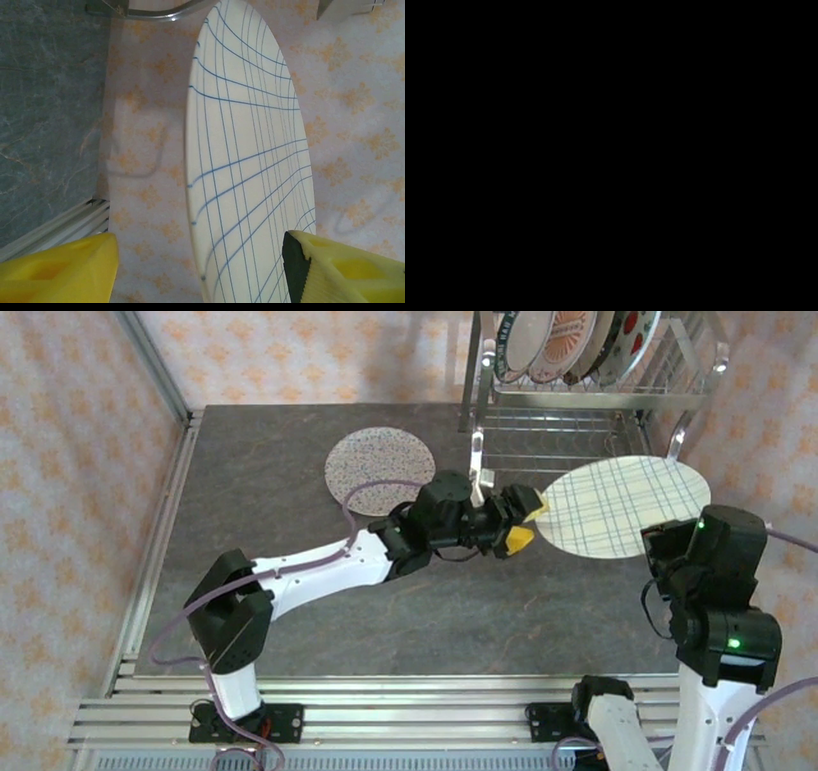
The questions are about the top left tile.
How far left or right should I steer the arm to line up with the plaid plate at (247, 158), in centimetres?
2.8 cm right, roughly.
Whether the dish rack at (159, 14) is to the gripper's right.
No.
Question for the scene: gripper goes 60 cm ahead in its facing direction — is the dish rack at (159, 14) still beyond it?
No.
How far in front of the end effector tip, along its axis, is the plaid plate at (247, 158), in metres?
That'd be 0.071 m.
